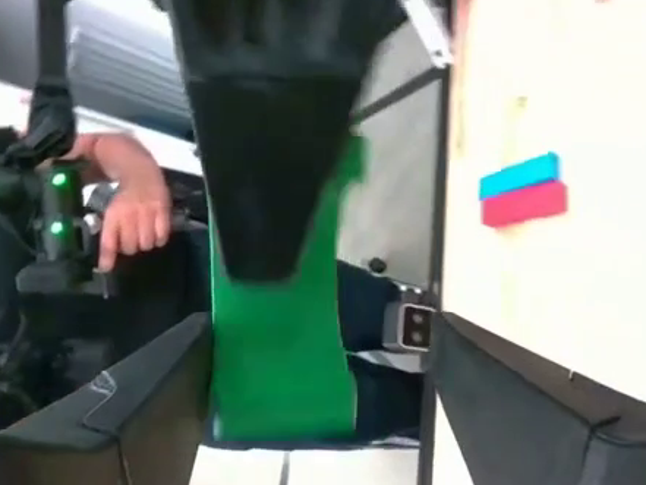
Which way, left or right, is the correct direction to pan the camera to centre the red block @ (535, 201)? right
If a robot misplaced the red block @ (535, 201) onto the green block @ (281, 377)'s location, which direction in the image fixes it, left or right? right
Cutting away the image from the top down, is the green block @ (281, 377) gone before the red block @ (535, 201)? no
If this scene were split into depth-ordered layers for compositing, would the layer for the green block @ (281, 377) sit above the layer for the red block @ (535, 201)? yes
If you index the photo as a matrix with rows counted from the top, does the red block @ (535, 201) sit in a later row than the green block @ (281, 377)? no
To get the red block @ (535, 201) sharp after focusing on the green block @ (281, 377), would the focus have to move closer in? no
